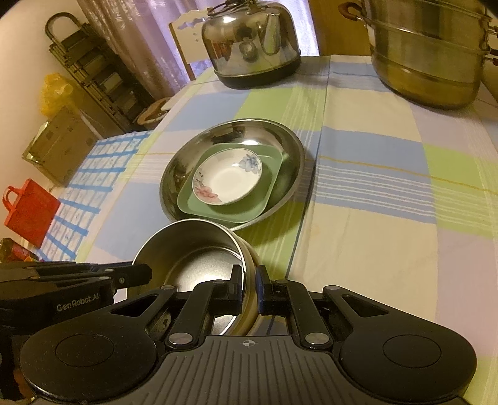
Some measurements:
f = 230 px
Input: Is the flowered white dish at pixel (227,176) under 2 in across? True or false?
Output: false
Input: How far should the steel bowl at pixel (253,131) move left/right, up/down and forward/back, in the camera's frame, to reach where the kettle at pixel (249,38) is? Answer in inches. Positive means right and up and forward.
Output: [-0.2, 9.4, 1.3]
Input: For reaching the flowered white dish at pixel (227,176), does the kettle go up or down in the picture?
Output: down
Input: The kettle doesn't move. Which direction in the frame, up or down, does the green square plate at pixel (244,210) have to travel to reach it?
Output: up
